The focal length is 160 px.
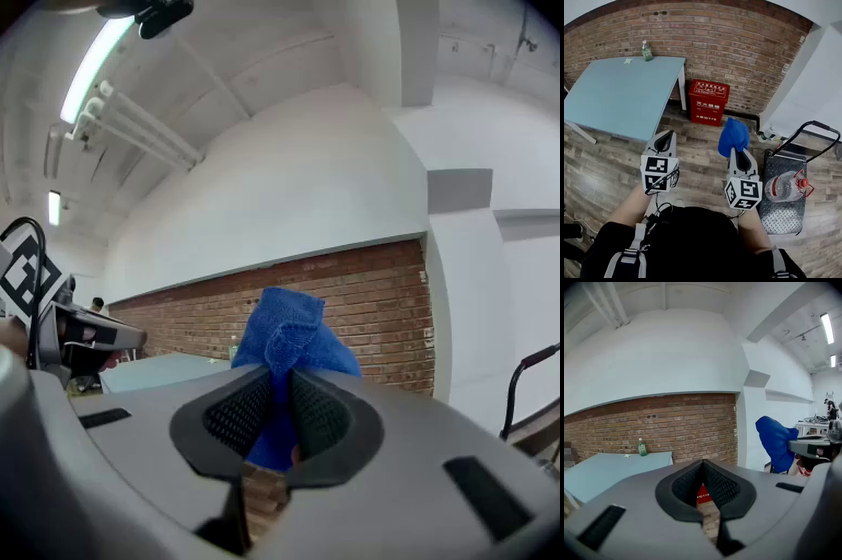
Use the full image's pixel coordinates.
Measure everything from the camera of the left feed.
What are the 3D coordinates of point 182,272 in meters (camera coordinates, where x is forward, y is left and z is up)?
(1.352, 0.860, 0.064)

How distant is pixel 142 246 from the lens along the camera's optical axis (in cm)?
185.7

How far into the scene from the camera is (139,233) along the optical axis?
6.569 ft

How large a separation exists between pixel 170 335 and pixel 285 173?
74.38 inches

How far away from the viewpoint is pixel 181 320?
4.945 ft

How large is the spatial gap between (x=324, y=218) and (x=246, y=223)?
0.54 metres

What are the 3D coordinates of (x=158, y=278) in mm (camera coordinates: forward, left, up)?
(1535, 1283, 7)

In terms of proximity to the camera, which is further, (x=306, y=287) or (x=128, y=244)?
(x=128, y=244)

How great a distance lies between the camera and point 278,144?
1114 millimetres

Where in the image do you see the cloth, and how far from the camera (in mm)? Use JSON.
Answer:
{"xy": [288, 341], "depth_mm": 101}

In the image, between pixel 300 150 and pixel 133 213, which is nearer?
pixel 300 150

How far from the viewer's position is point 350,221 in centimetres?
83.0

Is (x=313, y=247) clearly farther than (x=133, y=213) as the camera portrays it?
No

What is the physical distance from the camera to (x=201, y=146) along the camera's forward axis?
1636mm

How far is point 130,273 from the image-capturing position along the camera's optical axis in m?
1.96

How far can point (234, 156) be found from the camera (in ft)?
4.30

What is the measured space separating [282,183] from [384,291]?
942 millimetres

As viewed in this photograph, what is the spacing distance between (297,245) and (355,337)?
2.057 ft
